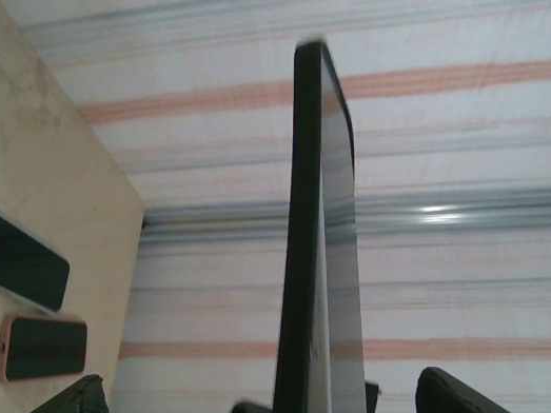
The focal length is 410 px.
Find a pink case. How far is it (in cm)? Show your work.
Location: (43, 348)
Edge pixels: (40, 377), (44, 318)
Apparent span = √((44 - 40)² + (377 - 318)²) = 59 px
Actual span ≈ 6.8 cm
Depth = focal length · actual span / apparent span = 410 · 6.8 / 59 = 47.3 cm
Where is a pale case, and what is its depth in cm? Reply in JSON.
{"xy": [15, 260], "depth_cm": 44.7}
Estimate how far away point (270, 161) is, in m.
0.689
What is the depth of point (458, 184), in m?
0.718
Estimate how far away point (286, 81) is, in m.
0.542
